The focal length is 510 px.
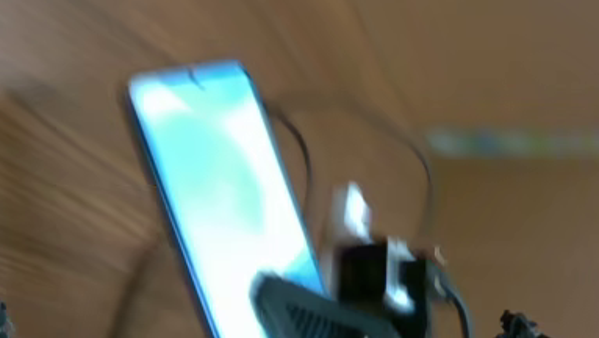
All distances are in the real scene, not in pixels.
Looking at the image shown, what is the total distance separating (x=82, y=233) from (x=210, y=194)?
154 mm

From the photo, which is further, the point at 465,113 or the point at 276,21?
the point at 465,113

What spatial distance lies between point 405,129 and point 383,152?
0.127m

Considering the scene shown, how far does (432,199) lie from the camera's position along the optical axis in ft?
3.592

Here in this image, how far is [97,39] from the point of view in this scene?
0.334 meters

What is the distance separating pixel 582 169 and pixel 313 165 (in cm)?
62.7

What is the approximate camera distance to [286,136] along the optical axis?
567mm

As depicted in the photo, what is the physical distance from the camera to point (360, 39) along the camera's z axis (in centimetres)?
75.4

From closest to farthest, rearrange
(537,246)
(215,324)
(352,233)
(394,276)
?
(215,324)
(394,276)
(352,233)
(537,246)

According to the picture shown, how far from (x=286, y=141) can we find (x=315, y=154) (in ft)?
0.229

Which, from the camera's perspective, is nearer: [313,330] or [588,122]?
[313,330]

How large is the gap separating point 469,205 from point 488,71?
320 mm

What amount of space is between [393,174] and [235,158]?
0.686m

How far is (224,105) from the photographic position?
0.239 meters

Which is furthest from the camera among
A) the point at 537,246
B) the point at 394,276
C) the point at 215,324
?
the point at 537,246

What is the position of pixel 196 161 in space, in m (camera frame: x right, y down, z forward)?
(-0.045, -0.003, 0.219)

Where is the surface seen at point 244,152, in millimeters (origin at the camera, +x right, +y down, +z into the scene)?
(-26, -8, 241)

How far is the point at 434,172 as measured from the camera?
1115mm

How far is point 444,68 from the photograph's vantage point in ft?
2.770

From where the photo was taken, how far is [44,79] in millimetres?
299

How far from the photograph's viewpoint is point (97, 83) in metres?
0.334

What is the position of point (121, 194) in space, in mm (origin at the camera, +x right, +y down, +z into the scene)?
(-128, 18, 355)

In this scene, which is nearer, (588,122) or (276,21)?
(276,21)
